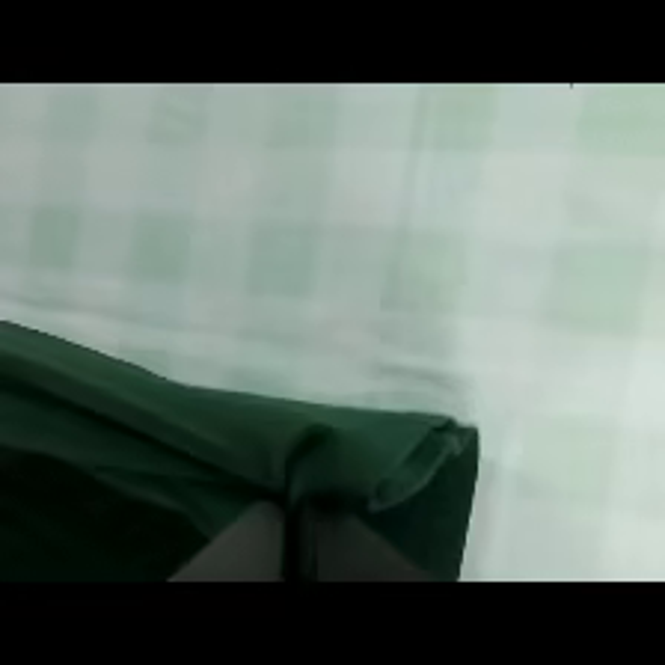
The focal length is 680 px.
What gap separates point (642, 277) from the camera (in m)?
0.298

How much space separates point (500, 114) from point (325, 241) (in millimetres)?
103

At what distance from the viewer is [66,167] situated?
1.353 ft

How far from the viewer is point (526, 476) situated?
317mm

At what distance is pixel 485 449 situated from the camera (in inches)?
12.80

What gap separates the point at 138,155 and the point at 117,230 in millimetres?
45

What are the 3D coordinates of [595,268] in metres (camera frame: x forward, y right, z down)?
(0.306, 0.137, -0.045)

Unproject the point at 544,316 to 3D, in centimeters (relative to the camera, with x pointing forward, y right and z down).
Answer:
(31.4, 11.8, -2.5)

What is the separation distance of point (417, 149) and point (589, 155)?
0.078 meters

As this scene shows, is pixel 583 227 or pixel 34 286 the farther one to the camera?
pixel 34 286

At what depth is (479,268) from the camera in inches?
12.80

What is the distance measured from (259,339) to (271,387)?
2.7 cm

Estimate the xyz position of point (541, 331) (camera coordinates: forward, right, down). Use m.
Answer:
(0.314, 0.117, -0.018)

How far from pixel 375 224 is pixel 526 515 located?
15.9cm

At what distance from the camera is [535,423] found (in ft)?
1.037

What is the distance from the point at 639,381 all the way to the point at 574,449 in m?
0.041

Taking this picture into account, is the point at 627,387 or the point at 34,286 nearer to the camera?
the point at 627,387

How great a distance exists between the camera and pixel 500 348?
321 millimetres

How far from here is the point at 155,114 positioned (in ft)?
1.287

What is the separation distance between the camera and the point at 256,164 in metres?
0.370
